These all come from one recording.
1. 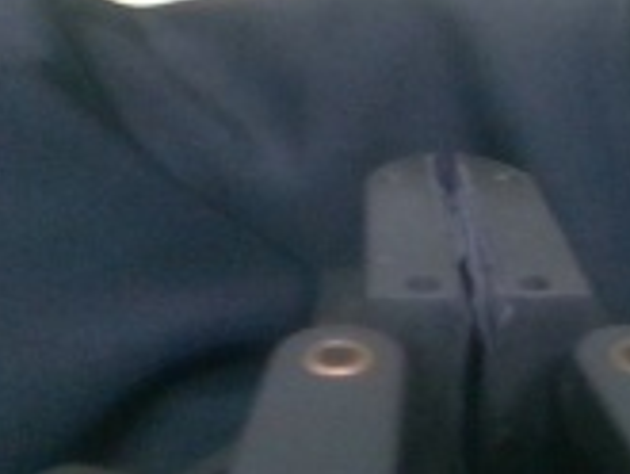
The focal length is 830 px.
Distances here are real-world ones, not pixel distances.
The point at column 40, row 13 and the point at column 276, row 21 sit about four centimetres from each other.
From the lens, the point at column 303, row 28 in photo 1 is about twelve centimetres away.
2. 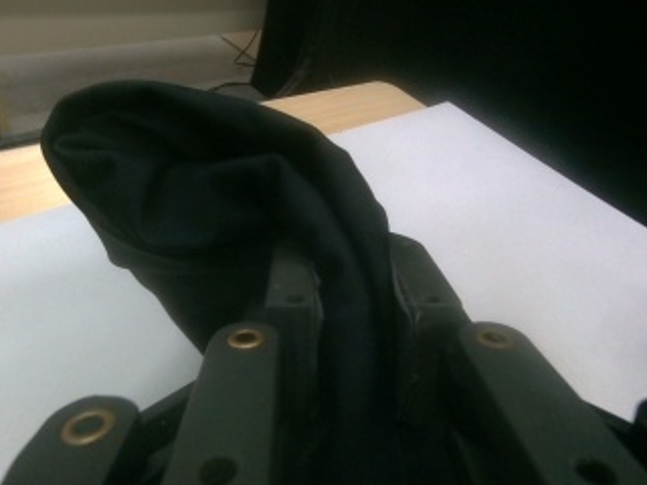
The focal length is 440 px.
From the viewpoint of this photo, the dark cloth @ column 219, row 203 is eleven centimetres away.
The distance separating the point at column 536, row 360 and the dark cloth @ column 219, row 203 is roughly eight centimetres.
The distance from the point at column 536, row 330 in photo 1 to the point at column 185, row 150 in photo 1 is six centimetres.
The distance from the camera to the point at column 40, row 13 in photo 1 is twelve centimetres.
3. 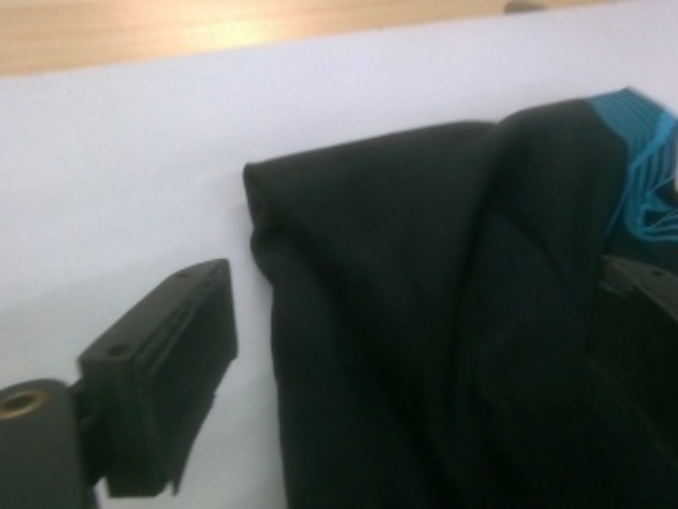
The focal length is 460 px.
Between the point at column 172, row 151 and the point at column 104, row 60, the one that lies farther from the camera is the point at column 104, row 60.
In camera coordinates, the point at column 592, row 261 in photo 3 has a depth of sixteen centimetres.
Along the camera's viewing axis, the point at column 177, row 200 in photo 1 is twelve centimetres out.
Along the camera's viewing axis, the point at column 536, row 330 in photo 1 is seven centimetres out.
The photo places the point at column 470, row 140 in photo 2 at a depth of fifty-one centimetres.
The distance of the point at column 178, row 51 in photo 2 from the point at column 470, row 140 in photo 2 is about one hundred sixty-two centimetres.
